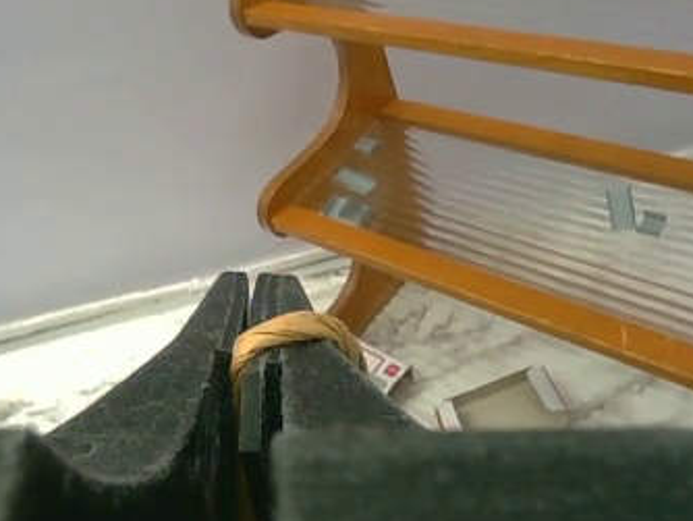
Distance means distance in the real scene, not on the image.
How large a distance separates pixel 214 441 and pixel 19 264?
2.409 feet

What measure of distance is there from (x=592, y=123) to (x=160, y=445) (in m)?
0.660

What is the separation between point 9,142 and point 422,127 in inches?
13.57

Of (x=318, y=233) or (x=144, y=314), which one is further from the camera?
(x=144, y=314)

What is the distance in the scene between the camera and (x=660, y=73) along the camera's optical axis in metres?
0.329

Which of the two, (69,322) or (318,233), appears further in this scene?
(69,322)

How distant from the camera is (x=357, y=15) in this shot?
1.431 ft

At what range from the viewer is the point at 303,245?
754mm

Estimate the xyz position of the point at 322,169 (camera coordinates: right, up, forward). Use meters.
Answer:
(-0.017, 0.064, 0.566)

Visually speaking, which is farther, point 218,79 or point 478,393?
point 218,79

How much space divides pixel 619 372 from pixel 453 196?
16.9 centimetres

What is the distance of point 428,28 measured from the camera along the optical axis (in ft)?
1.330

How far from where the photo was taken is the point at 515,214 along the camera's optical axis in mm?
511

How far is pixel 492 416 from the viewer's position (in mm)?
566

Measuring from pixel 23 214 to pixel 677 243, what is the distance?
1.757 feet

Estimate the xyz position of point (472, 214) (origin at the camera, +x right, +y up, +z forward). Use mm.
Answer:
(79, 30, 522)

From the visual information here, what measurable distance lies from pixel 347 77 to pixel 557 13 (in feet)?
0.577

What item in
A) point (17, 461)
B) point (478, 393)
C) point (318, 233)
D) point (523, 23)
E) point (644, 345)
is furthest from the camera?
point (478, 393)

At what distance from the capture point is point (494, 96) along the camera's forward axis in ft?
2.143

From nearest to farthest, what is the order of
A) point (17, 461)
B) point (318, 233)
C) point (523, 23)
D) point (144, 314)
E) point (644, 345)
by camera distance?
point (17, 461), point (644, 345), point (523, 23), point (318, 233), point (144, 314)

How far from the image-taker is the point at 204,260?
765 mm

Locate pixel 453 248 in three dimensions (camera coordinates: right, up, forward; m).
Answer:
(0.065, 0.009, 0.511)

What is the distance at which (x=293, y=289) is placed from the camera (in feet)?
0.432
